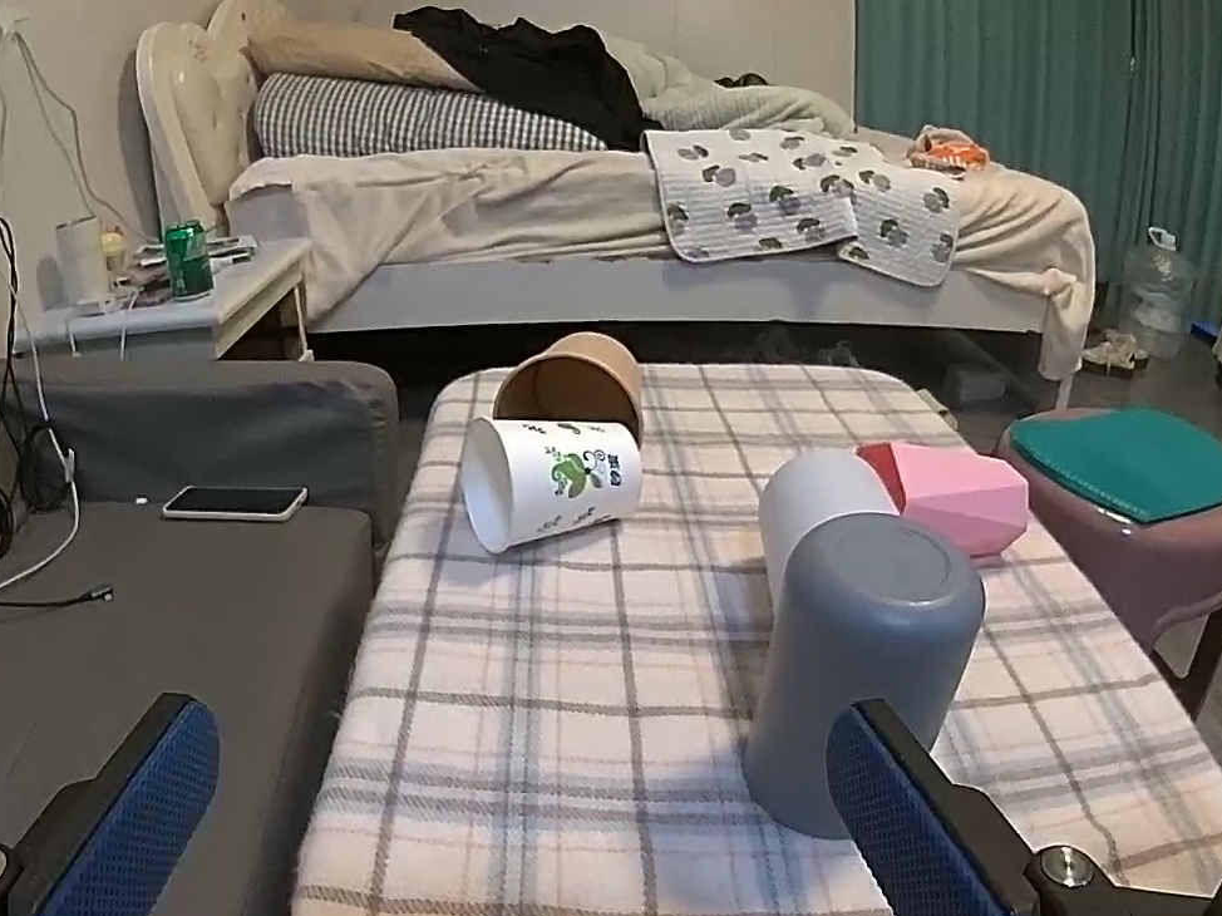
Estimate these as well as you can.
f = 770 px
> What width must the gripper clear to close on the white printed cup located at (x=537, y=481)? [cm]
approximately 5.9 cm
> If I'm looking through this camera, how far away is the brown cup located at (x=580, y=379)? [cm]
approximately 45.0 cm
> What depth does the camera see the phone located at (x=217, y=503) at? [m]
approximately 0.847 m
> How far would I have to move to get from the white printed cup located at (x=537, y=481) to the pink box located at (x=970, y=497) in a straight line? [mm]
approximately 227 mm
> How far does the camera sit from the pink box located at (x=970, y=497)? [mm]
approximately 353 mm
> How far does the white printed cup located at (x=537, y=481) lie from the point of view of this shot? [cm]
approximately 38.1 cm
